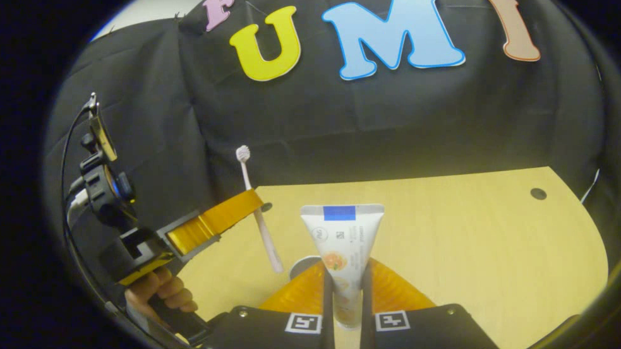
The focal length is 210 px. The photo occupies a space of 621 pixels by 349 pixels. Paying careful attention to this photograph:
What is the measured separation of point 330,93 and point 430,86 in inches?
12.26

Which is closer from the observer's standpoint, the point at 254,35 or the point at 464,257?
the point at 464,257

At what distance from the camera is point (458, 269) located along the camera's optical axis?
253mm

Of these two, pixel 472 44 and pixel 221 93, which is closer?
pixel 472 44

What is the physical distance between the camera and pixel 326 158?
0.736m

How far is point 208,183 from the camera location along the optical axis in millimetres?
974

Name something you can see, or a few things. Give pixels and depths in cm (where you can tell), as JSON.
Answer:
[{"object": "toothbrush", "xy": [269, 245]}, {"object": "light wooden desktop", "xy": [477, 246], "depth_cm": 27.3}, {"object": "white toothpaste tube", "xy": [343, 240], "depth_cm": 10.6}]

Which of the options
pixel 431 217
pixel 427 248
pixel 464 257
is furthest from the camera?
pixel 431 217

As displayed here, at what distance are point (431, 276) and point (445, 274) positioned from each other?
26 mm

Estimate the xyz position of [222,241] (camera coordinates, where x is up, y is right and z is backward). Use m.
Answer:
(-0.228, -0.278, -0.556)

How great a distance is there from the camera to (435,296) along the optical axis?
22.9 centimetres

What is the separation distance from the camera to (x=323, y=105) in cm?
64.1

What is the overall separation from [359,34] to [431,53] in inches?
8.58

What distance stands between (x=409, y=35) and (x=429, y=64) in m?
0.112

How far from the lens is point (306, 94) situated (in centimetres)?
65.5

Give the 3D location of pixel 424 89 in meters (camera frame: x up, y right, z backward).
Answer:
(0.263, 0.296, -0.439)

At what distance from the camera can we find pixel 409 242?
366mm

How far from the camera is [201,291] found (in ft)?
1.216
